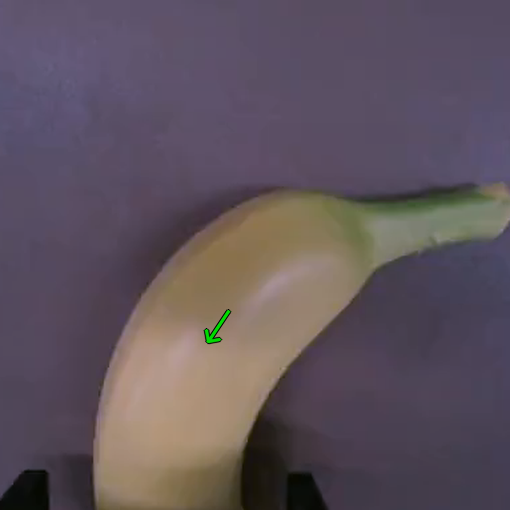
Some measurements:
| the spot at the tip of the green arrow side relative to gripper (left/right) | right |
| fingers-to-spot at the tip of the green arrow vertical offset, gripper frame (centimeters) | up: 5.1 |
